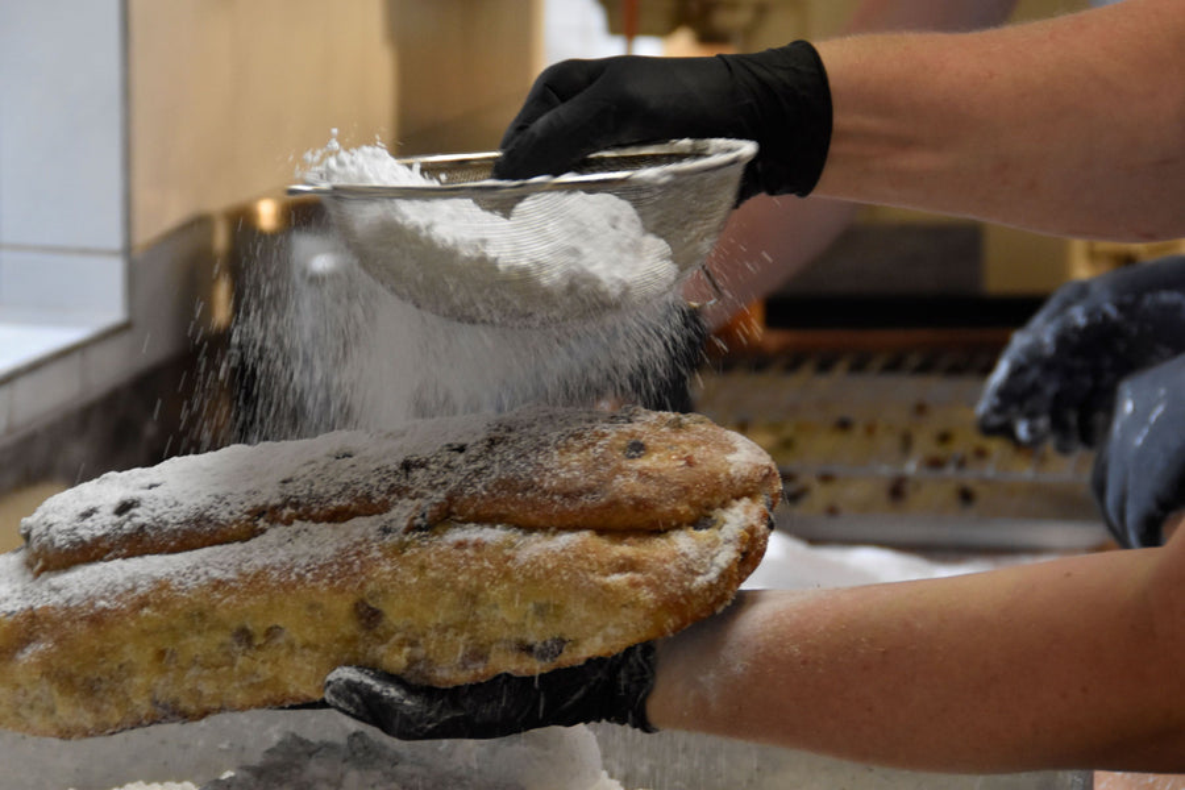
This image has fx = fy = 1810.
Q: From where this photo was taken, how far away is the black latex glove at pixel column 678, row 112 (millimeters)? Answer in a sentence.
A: The camera sees the black latex glove at pixel column 678, row 112 at a depth of 901mm.
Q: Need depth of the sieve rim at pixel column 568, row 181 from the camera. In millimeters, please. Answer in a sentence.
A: The sieve rim at pixel column 568, row 181 lies at roughly 777mm from the camera.
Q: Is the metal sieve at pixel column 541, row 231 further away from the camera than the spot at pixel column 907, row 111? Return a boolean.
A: False
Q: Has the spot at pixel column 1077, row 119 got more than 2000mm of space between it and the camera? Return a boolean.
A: False
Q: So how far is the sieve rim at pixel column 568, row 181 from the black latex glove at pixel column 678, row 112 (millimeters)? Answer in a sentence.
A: distance from the sieve rim at pixel column 568, row 181 to the black latex glove at pixel column 678, row 112 is roughly 144mm
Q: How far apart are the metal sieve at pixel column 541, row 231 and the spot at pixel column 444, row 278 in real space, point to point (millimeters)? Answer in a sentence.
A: As the crow flies, the metal sieve at pixel column 541, row 231 to the spot at pixel column 444, row 278 is 48mm.
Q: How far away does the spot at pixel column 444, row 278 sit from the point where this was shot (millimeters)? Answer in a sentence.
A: The distance between the camera and the spot at pixel column 444, row 278 comes out to 806mm.
